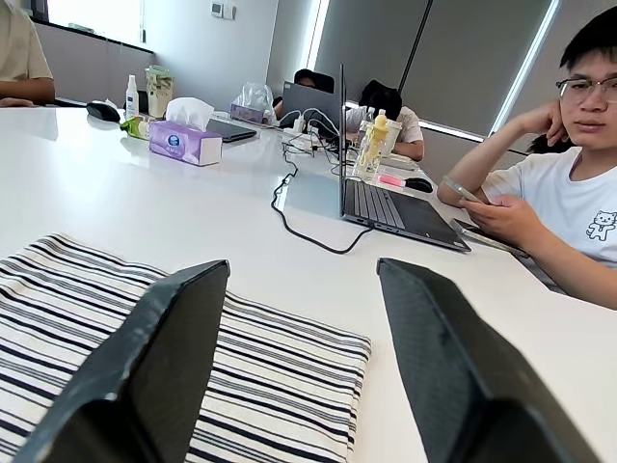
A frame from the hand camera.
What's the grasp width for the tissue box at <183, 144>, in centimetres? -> around 6.6 centimetres
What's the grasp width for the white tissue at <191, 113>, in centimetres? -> around 6.0 centimetres
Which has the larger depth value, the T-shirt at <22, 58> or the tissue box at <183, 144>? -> the T-shirt
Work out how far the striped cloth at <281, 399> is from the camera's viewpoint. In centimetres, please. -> around 19.6 centimetres
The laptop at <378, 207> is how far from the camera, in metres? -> around 0.631 metres
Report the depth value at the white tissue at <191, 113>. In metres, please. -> around 0.621 metres
